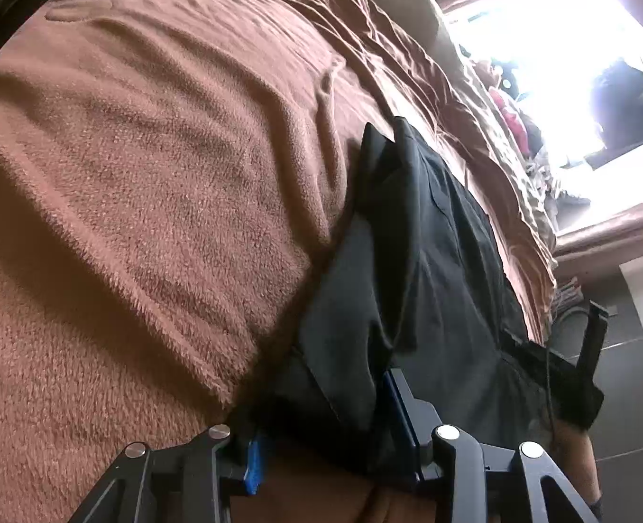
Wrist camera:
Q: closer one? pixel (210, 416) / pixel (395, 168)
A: pixel (210, 416)
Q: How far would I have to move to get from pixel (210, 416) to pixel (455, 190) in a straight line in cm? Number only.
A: 28.6
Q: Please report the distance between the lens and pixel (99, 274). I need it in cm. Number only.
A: 6.8
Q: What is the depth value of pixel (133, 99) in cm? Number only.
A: 9.9
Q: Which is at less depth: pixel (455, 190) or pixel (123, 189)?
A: pixel (123, 189)
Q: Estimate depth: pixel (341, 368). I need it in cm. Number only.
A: 9.9
